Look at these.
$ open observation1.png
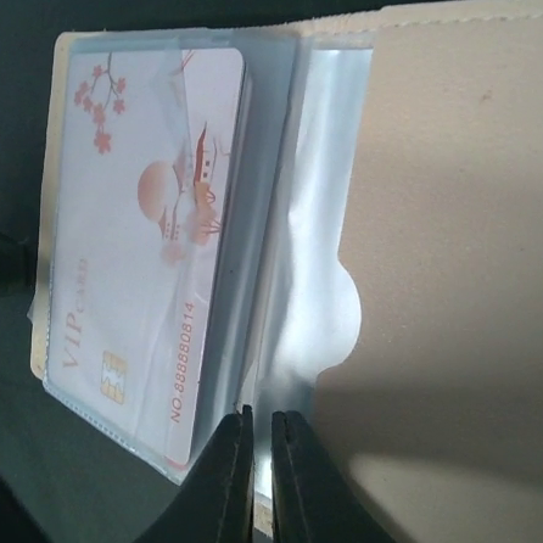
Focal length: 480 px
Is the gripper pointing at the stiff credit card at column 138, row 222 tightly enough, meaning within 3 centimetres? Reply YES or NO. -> NO
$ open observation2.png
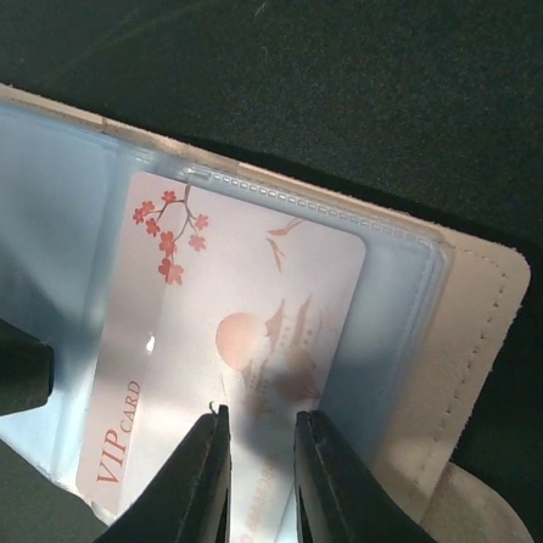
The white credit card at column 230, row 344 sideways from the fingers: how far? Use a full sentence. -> The left-right offset of the white credit card at column 230, row 344 with respect to the end effector is 0.7 centimetres to the left.
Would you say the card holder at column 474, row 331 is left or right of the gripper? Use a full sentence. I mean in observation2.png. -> To line up with the card holder at column 474, row 331, the gripper must shift right.
